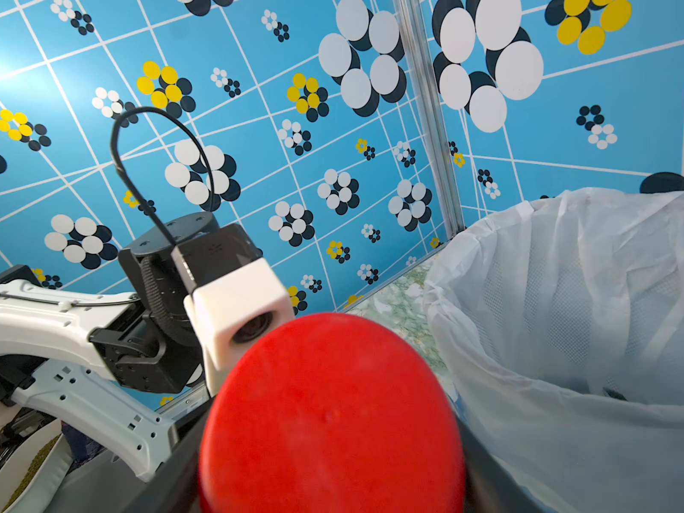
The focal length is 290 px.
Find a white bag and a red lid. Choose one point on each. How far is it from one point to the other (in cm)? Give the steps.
White bag: pixel (570, 291), depth ≈ 33.1 cm
Red lid: pixel (331, 431), depth ≈ 6.9 cm
Difference in the image plane ≈ 28.7 cm
Depth difference = 33.1 - 6.9 = 26.2 cm
Total distance = √(difference in the image plane² + depth difference²) = √(28.7² + 26.2²) = 38.9 cm
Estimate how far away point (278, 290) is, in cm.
10.6
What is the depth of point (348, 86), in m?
0.649
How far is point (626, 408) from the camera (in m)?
0.149
